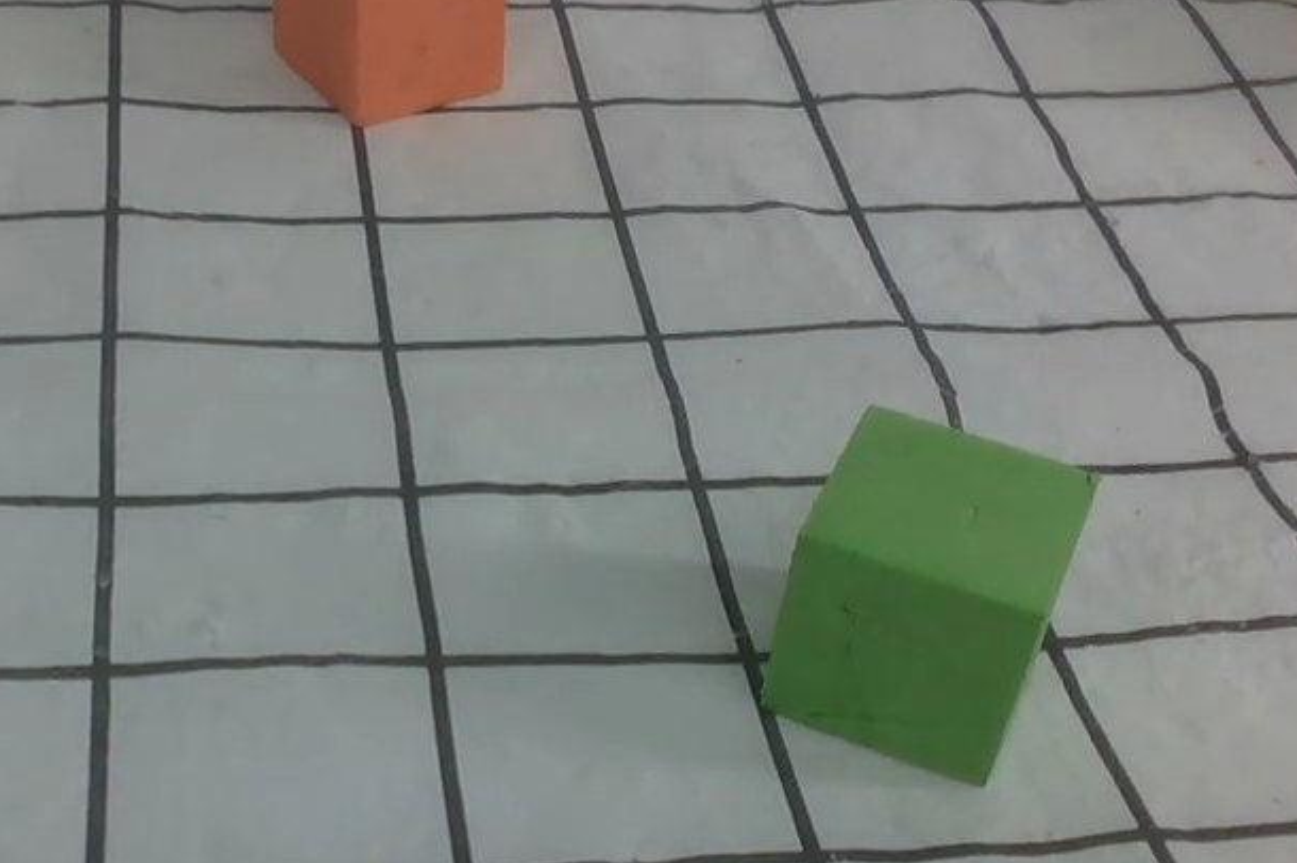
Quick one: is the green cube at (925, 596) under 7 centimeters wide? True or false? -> True.
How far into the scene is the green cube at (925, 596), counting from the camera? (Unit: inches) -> 10.2 inches.
